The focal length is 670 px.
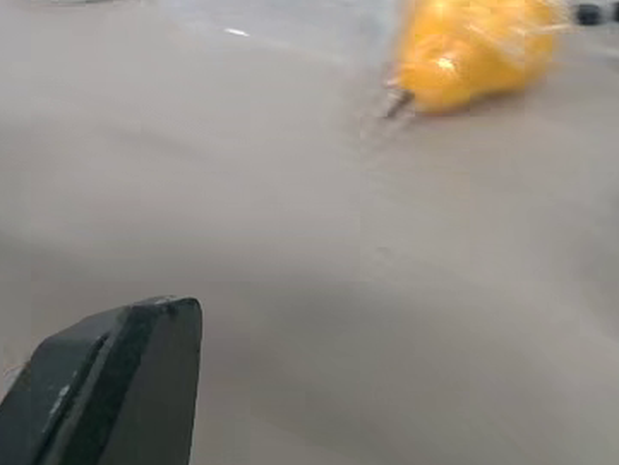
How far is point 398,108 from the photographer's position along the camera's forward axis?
326 mm

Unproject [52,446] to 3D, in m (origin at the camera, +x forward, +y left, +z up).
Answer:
(0.061, 0.023, -0.019)

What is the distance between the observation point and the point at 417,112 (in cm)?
32.1

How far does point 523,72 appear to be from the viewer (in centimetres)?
31.2

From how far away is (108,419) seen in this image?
65mm

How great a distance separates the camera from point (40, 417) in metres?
0.064

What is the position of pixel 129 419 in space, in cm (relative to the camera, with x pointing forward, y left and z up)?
(6.8, 1.8, -1.9)

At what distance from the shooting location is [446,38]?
308 millimetres

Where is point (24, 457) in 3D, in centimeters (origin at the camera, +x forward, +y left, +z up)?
(5.9, 2.5, -2.0)

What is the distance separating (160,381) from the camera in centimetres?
7.8

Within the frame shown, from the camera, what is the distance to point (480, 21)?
1.013 ft

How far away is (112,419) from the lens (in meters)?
0.065
